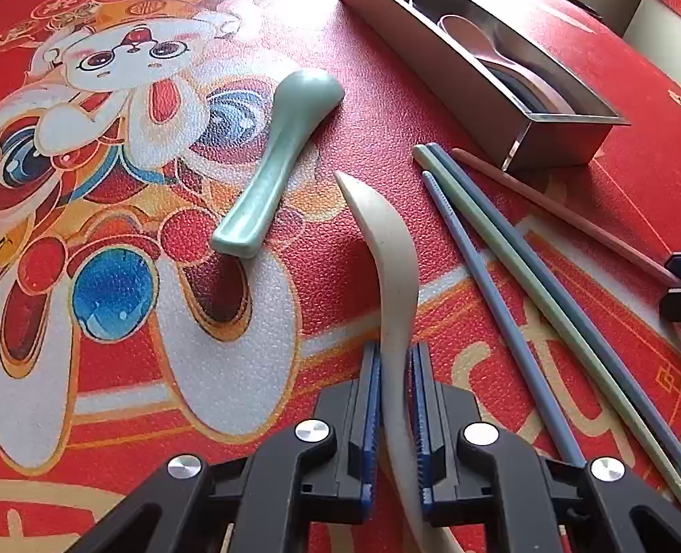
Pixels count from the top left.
The camera is separated from point (221, 345) by 13.1cm.
The range offset of point (465, 119) beyond point (679, 481) is 11.1cm.
The Euclidean distance from point (540, 413) to the cream spoon at pixel (390, 256) measures 7.7cm.
